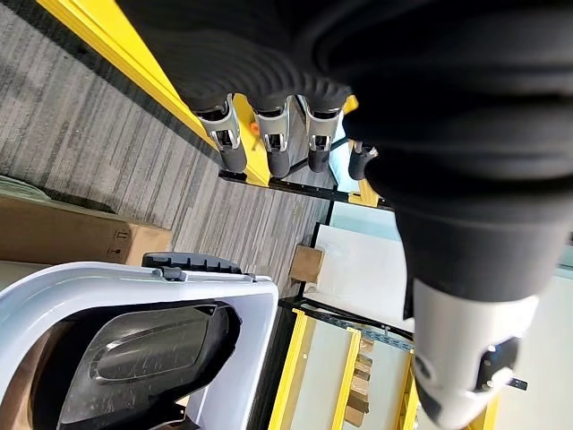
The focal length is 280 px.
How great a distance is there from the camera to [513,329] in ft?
0.203

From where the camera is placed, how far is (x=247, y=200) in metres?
1.227

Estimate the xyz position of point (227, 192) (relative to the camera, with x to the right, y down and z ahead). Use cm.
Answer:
(-25.0, -15.0, 107.9)

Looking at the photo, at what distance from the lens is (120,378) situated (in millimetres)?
296

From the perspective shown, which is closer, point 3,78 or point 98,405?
point 98,405

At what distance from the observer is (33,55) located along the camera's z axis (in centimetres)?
50.8

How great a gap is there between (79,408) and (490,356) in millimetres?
342

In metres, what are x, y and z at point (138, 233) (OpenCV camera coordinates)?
(-0.303, 0.004, 0.553)

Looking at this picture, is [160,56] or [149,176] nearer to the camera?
[160,56]

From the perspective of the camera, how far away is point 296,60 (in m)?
0.070

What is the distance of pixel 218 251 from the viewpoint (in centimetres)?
107.4

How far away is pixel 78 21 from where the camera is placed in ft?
1.381

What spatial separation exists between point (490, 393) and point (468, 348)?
1.6cm

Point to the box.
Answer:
[135, 279]

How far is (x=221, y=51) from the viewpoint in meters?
0.073

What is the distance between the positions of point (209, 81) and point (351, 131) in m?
0.049

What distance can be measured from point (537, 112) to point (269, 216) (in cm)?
142.3

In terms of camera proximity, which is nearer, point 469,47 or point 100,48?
point 469,47
